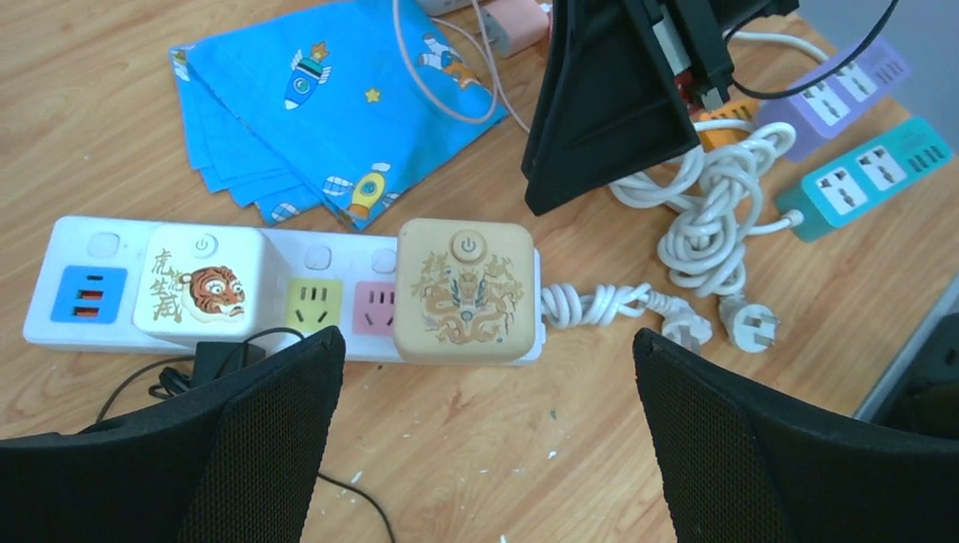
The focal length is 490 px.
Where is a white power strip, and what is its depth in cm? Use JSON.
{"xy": [114, 287], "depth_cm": 28.3}
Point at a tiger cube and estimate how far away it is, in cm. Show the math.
Location: (214, 279)
Edges: (209, 339), (215, 226)
Apparent size = sqrt((215 - 209)^2 + (339 - 226)^2) = 113 px
True size: about 5.7 cm
Depth = focal length * true size / apparent size = 490 * 5.7 / 113 = 24.7 cm
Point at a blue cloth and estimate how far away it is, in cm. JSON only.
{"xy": [321, 130], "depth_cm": 35.1}
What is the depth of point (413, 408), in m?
0.32
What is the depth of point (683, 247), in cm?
34.8
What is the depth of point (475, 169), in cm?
37.8
